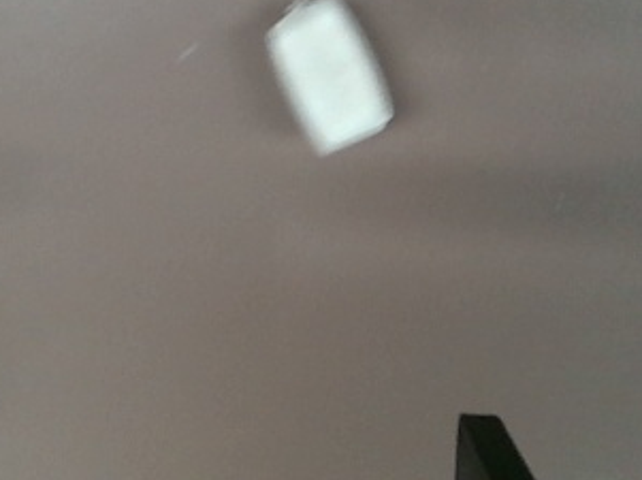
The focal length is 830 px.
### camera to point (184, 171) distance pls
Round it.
Roughly 40cm.

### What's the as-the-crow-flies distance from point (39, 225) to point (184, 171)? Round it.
Roughly 8cm.

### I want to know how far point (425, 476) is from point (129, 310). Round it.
Roughly 18cm.

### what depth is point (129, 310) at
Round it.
Roughly 42cm.

